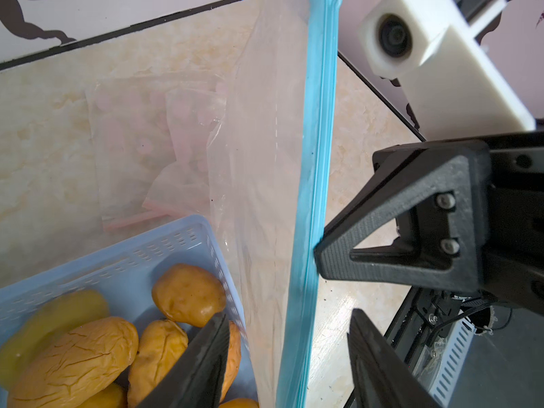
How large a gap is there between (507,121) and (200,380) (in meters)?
0.157

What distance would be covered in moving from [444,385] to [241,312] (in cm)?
36.5

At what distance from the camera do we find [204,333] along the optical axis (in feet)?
0.268

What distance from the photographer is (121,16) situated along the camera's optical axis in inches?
18.50

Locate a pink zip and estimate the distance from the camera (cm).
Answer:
(154, 158), 38.0 cm

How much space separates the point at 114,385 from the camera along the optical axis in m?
0.260

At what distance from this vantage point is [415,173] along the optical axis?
0.340 feet

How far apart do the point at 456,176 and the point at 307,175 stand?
0.066 meters

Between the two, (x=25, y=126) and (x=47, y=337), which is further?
(x=25, y=126)

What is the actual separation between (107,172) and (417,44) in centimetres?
40.8

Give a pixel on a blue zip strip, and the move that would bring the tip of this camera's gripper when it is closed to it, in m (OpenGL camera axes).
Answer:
(309, 176), offset (0.012, 0.059, -0.011)

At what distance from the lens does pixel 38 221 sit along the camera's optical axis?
0.320 metres

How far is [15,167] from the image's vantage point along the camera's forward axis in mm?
336

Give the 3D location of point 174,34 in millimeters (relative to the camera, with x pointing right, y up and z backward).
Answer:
(-206, 339, -486)

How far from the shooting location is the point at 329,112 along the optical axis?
0.102 meters

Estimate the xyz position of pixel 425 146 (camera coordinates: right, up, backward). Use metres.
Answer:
(0.082, 0.029, -0.115)

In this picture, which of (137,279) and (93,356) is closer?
(93,356)

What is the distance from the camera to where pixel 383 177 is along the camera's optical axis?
11.9cm

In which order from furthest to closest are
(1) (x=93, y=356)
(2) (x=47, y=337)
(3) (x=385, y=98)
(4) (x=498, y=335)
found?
(3) (x=385, y=98) → (4) (x=498, y=335) → (2) (x=47, y=337) → (1) (x=93, y=356)
